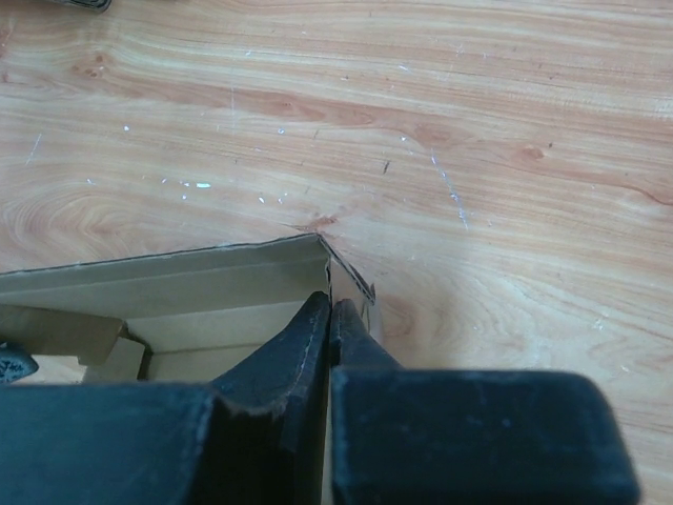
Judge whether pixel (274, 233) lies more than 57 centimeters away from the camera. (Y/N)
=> N
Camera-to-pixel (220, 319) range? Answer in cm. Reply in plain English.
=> Maybe 22.0 centimeters.
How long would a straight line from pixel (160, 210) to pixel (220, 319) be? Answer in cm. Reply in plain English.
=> Roughly 8.5 centimeters.
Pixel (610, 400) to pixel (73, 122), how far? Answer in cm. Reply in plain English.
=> approx 33.9 centimeters
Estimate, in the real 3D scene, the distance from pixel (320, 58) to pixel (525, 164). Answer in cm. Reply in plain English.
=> Roughly 12.7 centimeters.
